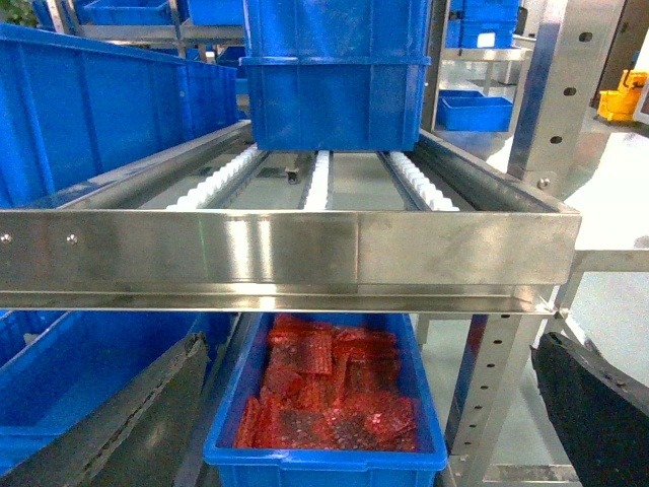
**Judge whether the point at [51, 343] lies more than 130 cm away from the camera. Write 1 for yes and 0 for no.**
0

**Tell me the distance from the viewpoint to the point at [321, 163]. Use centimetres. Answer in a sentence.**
In this image, the depth of the point at [321, 163] is roughly 68.4 cm.

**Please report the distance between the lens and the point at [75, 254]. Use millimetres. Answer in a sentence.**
The point at [75, 254] has a depth from the camera of 357 mm.

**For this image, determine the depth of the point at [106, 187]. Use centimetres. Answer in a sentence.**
The point at [106, 187] lies at roughly 42.7 cm from the camera.

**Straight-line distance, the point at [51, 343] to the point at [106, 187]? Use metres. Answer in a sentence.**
distance from the point at [51, 343] to the point at [106, 187] is roughly 0.619 m

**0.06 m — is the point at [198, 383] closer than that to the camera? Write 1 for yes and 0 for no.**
0

